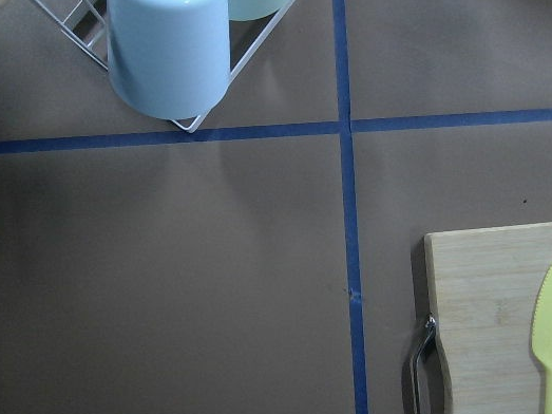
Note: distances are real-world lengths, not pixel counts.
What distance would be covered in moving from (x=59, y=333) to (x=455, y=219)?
33.0 cm

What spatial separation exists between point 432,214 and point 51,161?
312mm

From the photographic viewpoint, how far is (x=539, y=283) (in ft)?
1.216

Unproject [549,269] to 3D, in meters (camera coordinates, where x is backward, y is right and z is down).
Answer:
(-0.371, 0.207, 0.048)

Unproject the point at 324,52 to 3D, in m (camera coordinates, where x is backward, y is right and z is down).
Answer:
(-0.402, 0.039, -0.125)

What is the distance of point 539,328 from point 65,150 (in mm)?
398

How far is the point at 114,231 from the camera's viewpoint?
0.397 meters

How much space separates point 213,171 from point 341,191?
0.104m

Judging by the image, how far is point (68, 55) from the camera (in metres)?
0.409

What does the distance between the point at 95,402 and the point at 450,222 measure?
31.8cm

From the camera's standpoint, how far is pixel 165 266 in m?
0.394

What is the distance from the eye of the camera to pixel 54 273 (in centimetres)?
39.6

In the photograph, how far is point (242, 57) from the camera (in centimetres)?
39.5

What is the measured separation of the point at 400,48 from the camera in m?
0.400

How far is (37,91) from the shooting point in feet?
1.336

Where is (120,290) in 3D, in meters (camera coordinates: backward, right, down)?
(-0.394, -0.125, 0.068)

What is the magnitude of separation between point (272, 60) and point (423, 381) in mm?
283

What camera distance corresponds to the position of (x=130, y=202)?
0.399 metres
